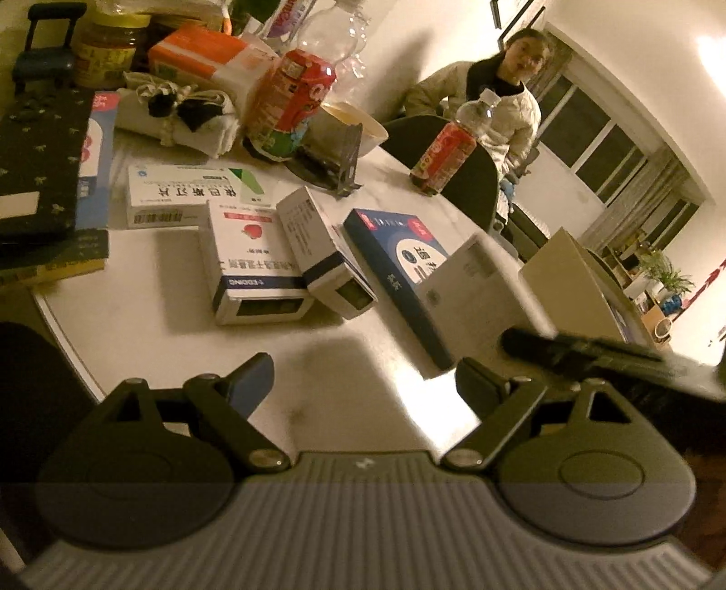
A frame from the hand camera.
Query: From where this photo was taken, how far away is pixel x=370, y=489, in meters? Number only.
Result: 0.051
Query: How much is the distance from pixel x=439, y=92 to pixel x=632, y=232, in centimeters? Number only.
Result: 419.6
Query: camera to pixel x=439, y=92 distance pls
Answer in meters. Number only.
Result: 1.149
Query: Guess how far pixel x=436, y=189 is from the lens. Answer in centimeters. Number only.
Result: 52.6
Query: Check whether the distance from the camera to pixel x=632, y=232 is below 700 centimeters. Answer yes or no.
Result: Yes.
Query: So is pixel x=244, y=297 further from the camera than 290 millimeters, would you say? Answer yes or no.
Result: No.
